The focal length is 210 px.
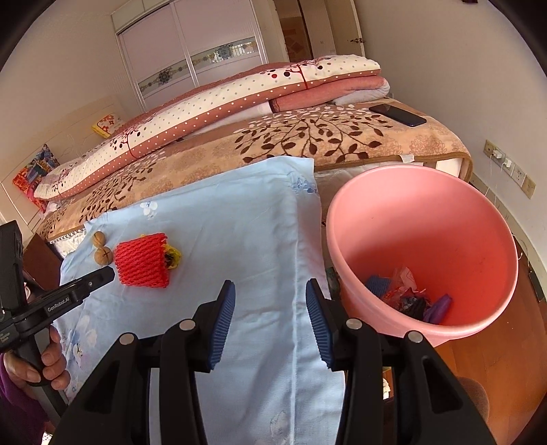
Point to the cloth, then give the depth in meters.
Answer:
(246, 246), 0.243 meters

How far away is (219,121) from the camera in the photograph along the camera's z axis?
559 millimetres

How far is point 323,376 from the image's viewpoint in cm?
12.2

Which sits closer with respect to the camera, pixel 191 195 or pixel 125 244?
pixel 125 244

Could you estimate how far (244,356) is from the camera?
15.2cm

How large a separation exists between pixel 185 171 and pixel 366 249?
1.300 ft

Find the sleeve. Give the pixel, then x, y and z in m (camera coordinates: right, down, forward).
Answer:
[142,261], at (-0.157, 0.035, 0.220)

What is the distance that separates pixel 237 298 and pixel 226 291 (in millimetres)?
96

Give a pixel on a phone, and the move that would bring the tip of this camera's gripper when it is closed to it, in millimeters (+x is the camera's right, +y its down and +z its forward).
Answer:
(398, 115), offset (305, -317, 253)

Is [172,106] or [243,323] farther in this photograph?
[172,106]

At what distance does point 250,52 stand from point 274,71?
2068 mm

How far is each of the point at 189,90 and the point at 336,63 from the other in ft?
7.87

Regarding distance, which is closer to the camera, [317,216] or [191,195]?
[317,216]

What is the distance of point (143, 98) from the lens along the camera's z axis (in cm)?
201.6

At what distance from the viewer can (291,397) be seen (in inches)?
4.49

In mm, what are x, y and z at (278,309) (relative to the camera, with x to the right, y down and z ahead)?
(6, 67, 176)

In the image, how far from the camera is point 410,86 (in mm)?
1168

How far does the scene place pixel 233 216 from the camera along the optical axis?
289 millimetres

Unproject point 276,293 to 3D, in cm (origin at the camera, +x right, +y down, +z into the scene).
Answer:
(0.4, 5.6, 19.0)

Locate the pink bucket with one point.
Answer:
[479, 205]

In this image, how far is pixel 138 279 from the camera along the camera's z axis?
0.22 m
